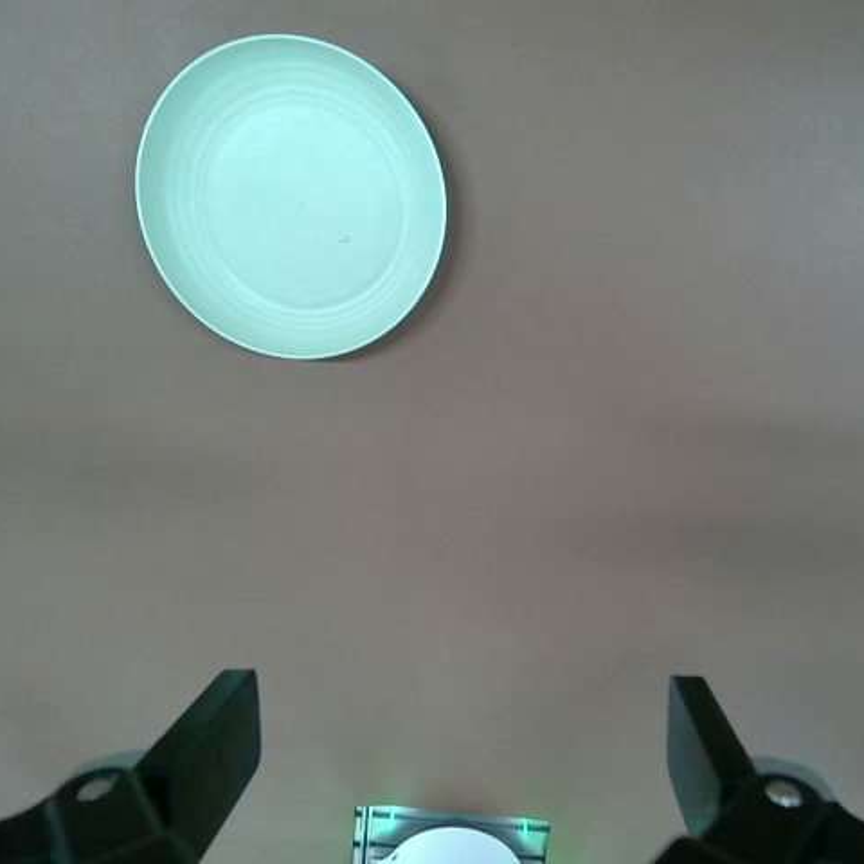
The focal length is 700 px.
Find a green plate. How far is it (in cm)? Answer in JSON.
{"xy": [292, 193], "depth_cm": 52.5}
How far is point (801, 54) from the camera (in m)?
0.501
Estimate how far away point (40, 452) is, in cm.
57.9
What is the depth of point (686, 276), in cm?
54.1
